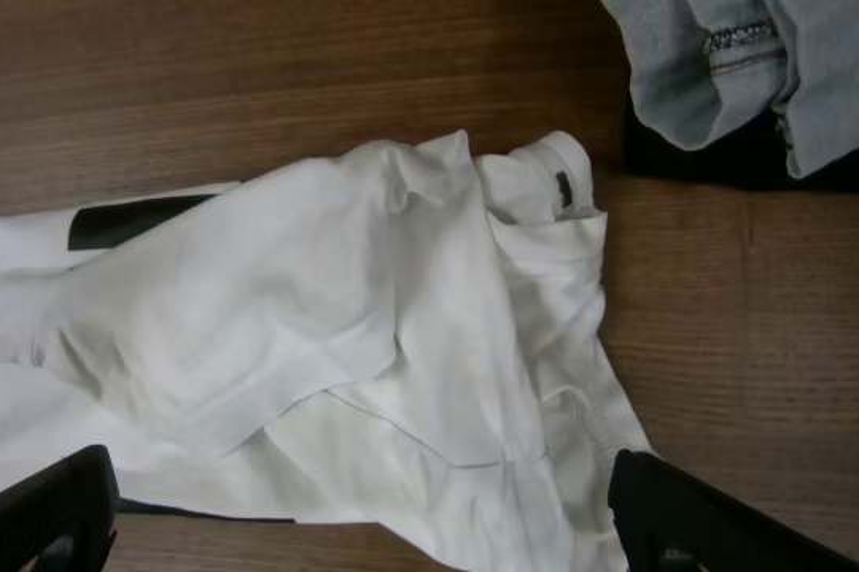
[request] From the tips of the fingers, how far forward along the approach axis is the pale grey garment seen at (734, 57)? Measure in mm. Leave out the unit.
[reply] 91
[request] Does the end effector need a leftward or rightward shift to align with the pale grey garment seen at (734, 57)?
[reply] right
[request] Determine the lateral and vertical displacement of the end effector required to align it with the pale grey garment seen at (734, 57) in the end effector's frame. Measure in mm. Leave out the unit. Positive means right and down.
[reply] (104, -69)
